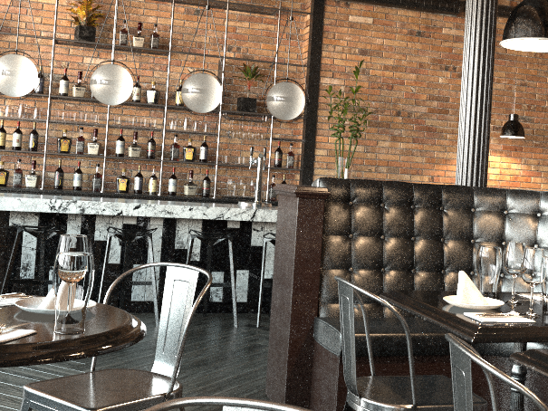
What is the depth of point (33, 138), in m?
8.01
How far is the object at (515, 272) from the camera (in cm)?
319.1
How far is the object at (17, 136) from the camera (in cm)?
803.1
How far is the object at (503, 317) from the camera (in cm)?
281.3
